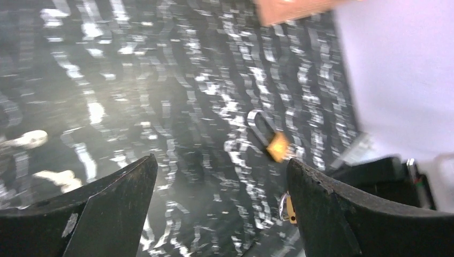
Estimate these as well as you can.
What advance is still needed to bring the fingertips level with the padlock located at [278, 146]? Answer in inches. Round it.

8 in

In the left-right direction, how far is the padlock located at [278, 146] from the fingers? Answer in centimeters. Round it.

12 cm right

